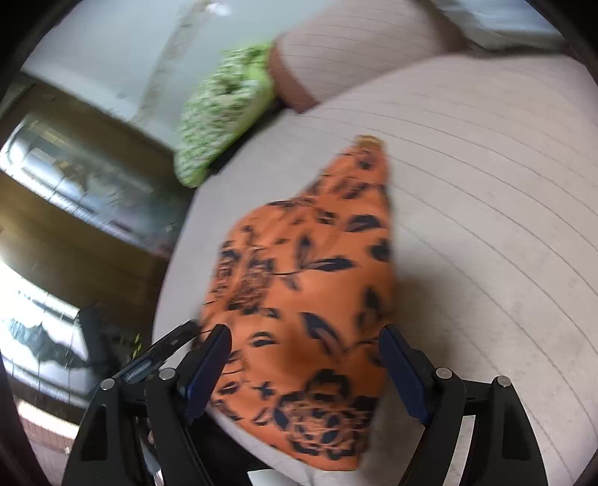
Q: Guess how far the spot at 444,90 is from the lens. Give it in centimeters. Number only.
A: 23.3
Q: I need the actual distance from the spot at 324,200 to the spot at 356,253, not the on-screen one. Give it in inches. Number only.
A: 3.0
